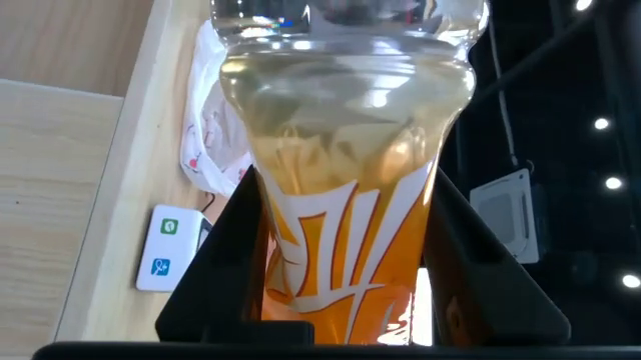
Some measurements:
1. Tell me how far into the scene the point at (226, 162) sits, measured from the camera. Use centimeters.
Depth: 70.3 cm.
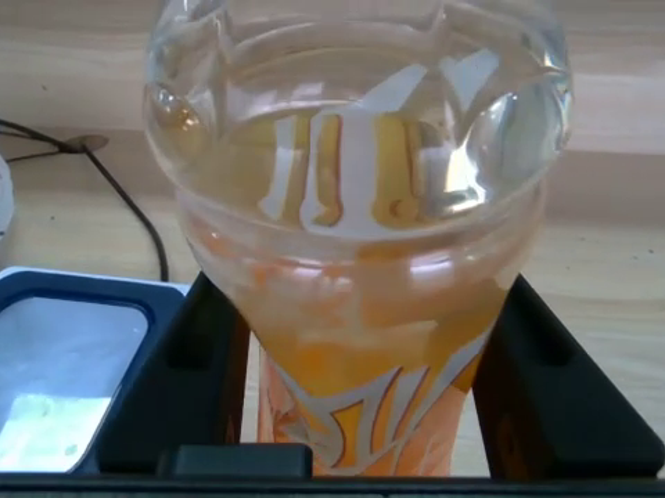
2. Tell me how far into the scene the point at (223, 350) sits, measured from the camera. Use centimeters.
Depth: 8.4 cm.
